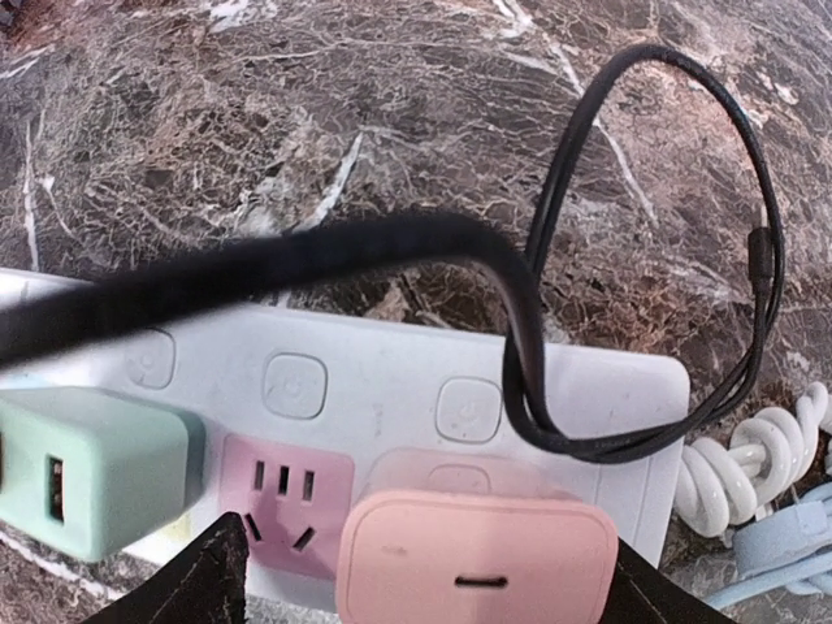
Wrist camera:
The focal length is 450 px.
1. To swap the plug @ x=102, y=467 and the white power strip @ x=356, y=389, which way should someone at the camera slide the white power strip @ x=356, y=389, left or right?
left
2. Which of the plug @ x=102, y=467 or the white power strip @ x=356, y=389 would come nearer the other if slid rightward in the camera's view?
the plug
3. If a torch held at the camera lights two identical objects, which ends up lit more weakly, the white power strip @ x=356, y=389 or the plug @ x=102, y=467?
the white power strip
